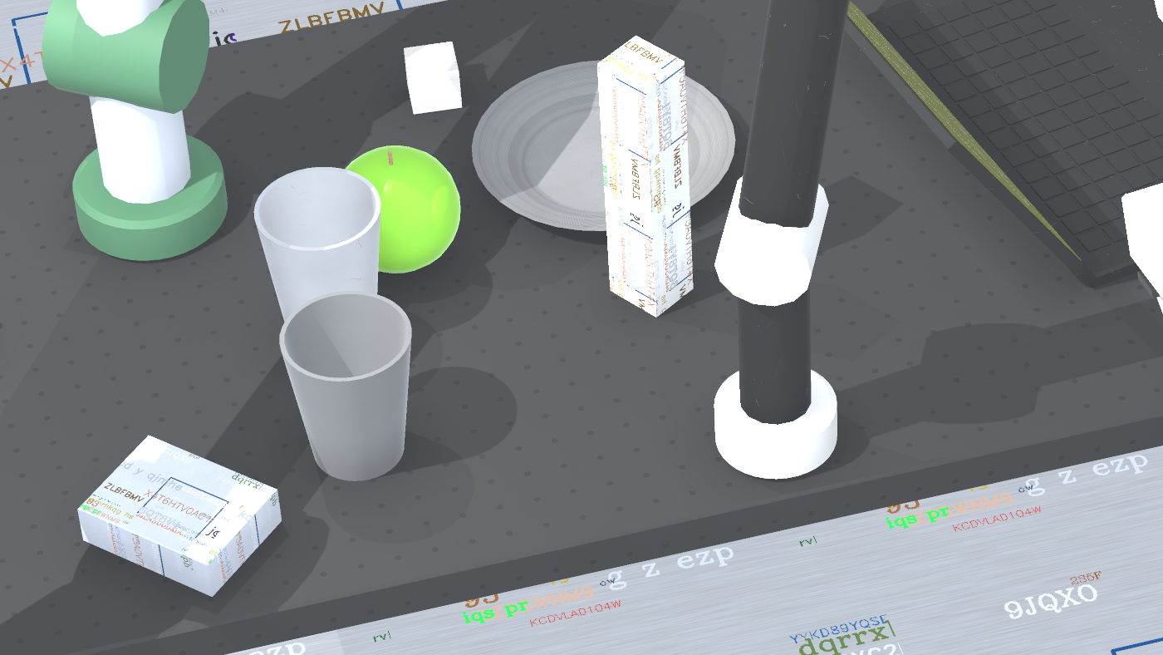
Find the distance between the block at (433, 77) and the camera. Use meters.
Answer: 2.73 meters.
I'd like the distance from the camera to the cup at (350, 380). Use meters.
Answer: 2.42 meters.
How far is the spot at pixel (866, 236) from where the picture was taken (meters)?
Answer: 2.64 meters.
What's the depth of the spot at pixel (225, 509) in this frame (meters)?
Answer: 2.45 meters.
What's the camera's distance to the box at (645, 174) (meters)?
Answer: 2.51 meters.
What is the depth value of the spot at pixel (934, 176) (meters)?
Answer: 2.68 meters.
